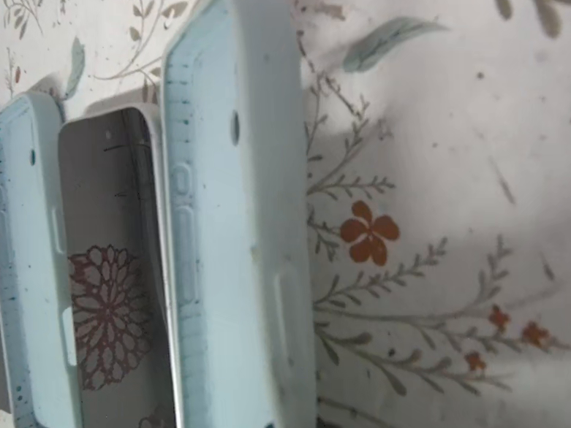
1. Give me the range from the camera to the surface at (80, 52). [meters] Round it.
0.20 m
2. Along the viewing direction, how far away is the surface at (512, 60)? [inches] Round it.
3 in
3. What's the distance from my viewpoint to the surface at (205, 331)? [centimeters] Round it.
15 cm
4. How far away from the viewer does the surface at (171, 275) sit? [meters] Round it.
0.15 m
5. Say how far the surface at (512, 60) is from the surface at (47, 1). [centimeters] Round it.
20 cm
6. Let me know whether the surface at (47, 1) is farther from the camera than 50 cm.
No
